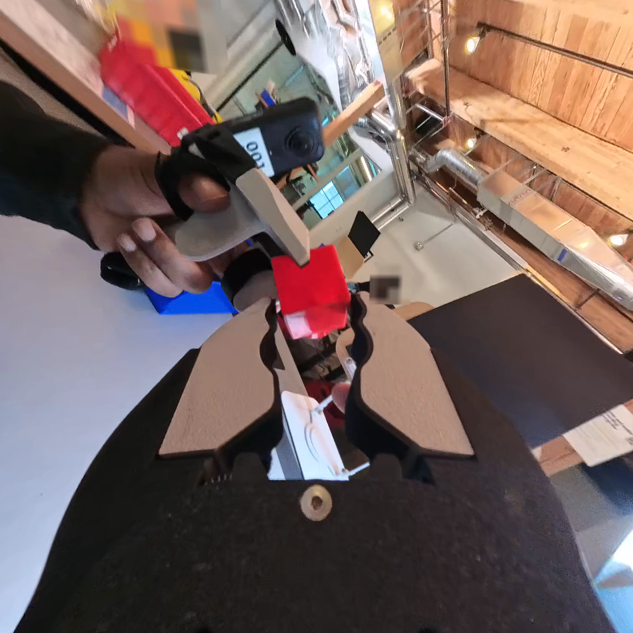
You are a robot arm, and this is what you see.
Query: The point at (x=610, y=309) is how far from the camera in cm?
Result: 347.4
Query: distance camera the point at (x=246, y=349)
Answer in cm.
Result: 9.2
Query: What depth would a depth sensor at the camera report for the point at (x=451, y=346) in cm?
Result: 52.2
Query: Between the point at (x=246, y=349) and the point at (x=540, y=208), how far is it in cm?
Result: 371.4
